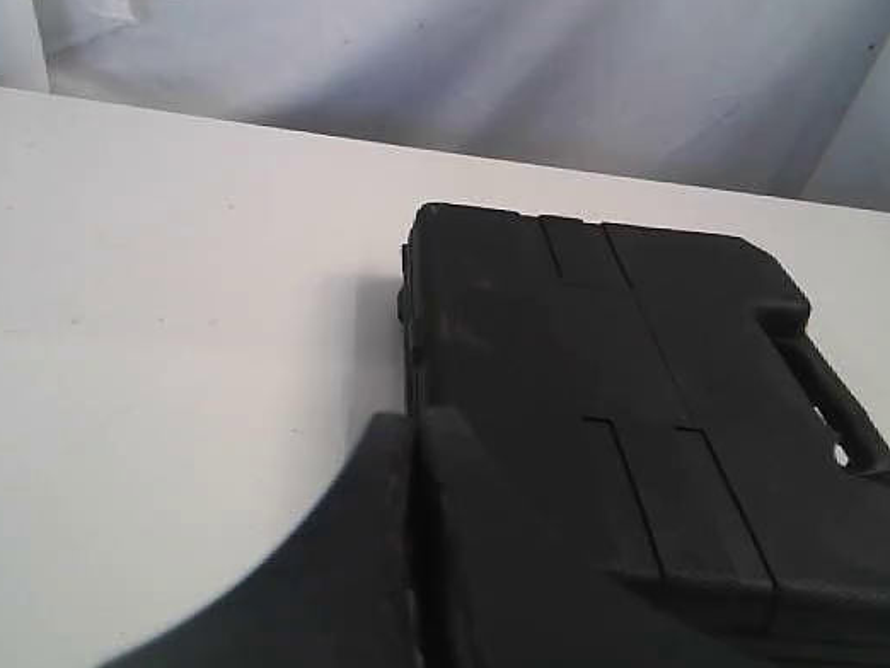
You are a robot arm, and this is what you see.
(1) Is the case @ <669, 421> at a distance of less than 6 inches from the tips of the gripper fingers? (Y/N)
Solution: N.
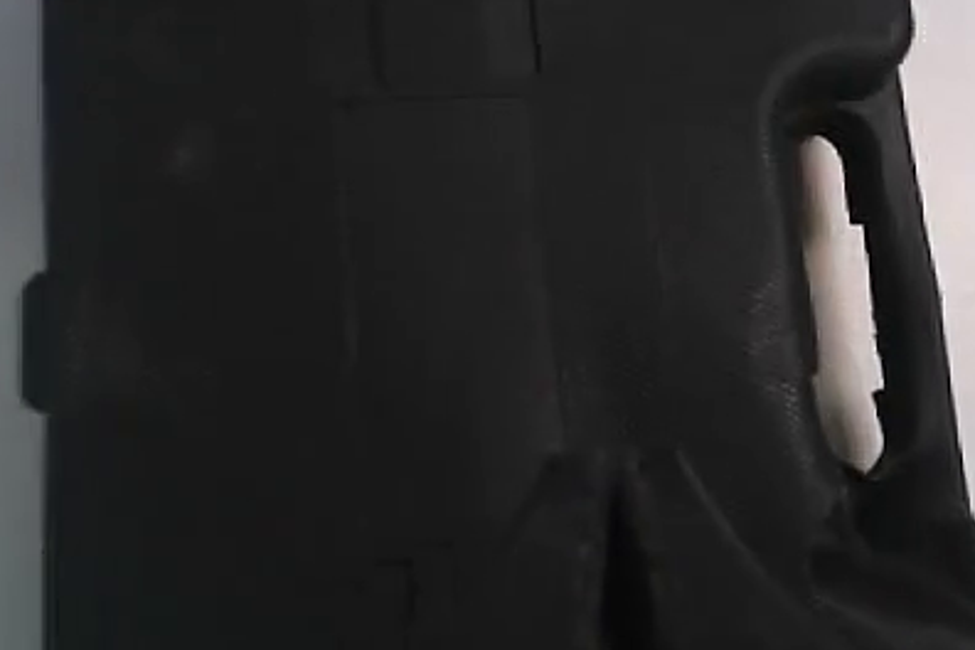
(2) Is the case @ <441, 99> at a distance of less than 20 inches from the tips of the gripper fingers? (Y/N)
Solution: Y.
